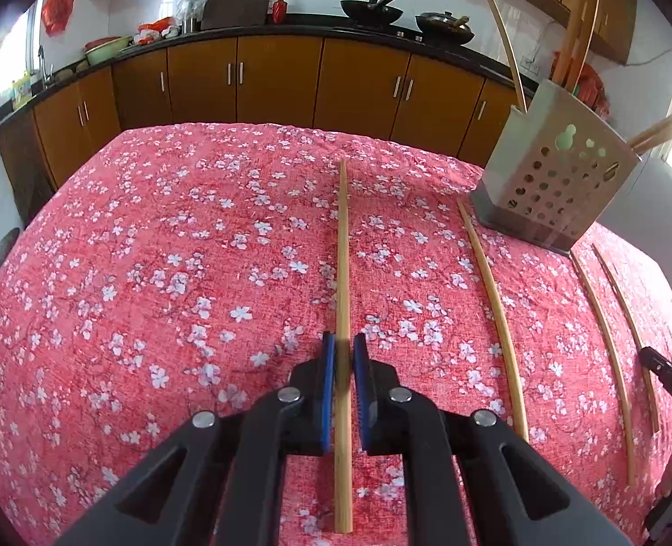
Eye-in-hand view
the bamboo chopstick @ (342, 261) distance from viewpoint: 160 millimeters
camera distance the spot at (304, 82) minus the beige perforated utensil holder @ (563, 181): 824 millimeters
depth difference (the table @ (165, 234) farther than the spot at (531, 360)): 22 millimeters
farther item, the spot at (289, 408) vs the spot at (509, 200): the spot at (509, 200)
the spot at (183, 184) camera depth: 193 millimeters
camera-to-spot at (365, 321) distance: 139 millimeters
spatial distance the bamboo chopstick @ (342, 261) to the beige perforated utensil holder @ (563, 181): 196 millimeters
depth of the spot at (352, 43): 837 millimeters
